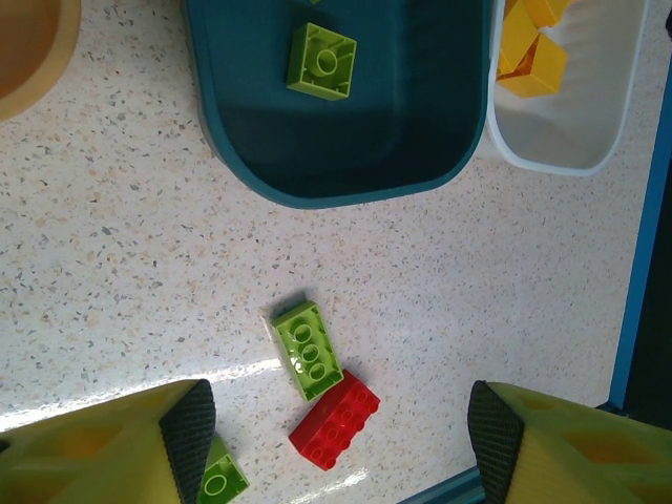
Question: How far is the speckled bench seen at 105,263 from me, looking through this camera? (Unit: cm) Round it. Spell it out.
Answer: twenty-one centimetres

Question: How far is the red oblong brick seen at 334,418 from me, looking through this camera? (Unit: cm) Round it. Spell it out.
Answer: twenty-eight centimetres

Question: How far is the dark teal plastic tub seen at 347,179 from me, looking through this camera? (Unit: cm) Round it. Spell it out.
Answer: twenty-four centimetres

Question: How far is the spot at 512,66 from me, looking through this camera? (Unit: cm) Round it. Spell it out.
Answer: twenty-nine centimetres

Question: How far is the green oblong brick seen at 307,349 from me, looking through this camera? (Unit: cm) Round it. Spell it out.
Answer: twenty-eight centimetres

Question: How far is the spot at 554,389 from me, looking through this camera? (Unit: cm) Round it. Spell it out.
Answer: forty-seven centimetres

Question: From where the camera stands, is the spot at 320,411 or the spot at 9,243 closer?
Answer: the spot at 9,243

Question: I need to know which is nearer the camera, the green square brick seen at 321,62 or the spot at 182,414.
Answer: the spot at 182,414

